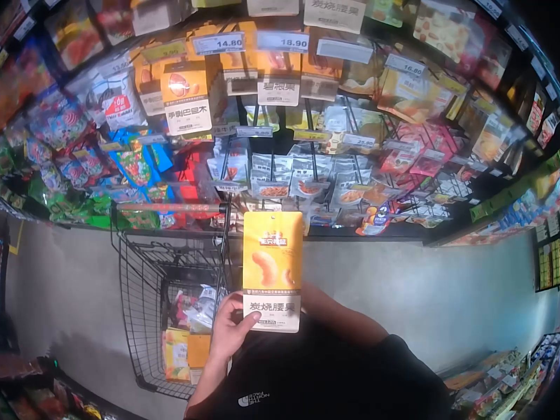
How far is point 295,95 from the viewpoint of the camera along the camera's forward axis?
52.3 centimetres

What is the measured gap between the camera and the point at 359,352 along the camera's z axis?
337 millimetres

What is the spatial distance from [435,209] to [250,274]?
1315mm

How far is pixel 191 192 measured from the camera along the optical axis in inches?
35.77

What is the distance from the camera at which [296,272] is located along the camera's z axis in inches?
15.51

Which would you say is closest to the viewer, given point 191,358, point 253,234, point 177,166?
point 253,234

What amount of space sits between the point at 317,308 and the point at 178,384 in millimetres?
724

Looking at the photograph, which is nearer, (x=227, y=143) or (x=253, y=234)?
(x=253, y=234)

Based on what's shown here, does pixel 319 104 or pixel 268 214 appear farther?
pixel 319 104

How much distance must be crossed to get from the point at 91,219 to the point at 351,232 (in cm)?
178.4

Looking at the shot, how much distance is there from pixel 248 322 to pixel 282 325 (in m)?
0.068

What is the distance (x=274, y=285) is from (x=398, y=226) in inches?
52.50

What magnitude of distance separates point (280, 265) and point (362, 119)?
61.2 cm

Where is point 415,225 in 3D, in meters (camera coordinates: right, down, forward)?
(1.022, 0.100, 1.388)

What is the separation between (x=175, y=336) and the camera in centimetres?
71.8

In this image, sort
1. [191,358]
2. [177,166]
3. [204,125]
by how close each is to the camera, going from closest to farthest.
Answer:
[204,125] < [191,358] < [177,166]

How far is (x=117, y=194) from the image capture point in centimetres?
92.5

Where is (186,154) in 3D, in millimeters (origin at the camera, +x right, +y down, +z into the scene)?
(-422, -258, 898)

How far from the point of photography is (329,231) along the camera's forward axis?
4.479 feet

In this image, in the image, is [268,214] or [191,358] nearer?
[268,214]

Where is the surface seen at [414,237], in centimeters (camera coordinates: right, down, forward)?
(105.1, 19.1, 143.4)

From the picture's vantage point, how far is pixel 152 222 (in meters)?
1.225

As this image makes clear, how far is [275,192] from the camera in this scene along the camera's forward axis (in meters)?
1.010
